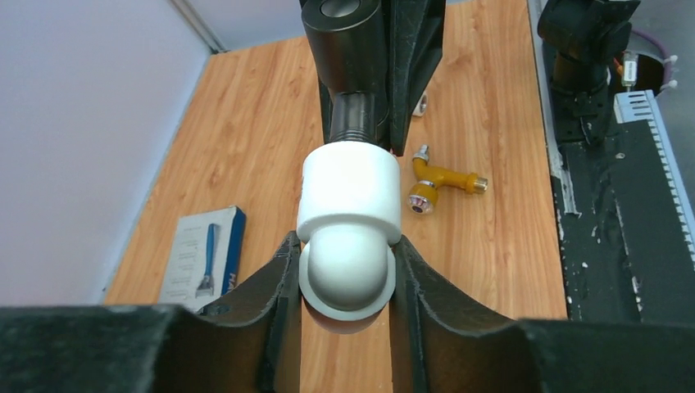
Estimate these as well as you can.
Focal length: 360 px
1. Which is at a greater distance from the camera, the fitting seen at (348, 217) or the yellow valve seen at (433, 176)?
The yellow valve.
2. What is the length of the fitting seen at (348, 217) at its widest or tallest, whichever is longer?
6.4 cm.
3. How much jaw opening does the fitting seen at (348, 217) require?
3.4 cm.
